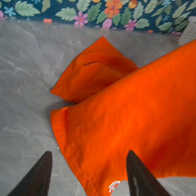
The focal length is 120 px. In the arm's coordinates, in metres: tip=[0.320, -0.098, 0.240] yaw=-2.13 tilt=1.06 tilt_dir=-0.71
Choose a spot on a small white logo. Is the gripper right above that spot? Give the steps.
Small white logo: at (113, 185)
Where the gripper would land: (64, 168)
Gap right in the picture ≈ 0.090 m
Gap up in the picture ≈ -0.030 m
Picture right, in the arm's axes = (cos(yaw), sin(yaw)) = (cos(-2.13), sin(-2.13)) = (-0.531, -0.848)
Picture up, in the arm's axes = (-sin(yaw), cos(yaw)) = (0.848, -0.531)
Move = gap right · picture right + gap up · picture up = 0.090 · (-0.531, -0.848) + (-0.030) · (0.848, -0.531) = (-0.073, -0.060) m
Goal = tip + move = (0.320, -0.098) + (-0.073, -0.060) = (0.247, -0.158) m
Distance to move = √((-0.073)² + (-0.060)²) = 0.094 m
Lined up (within 0.02 m)? 0.094 ≥ 0.02, so no
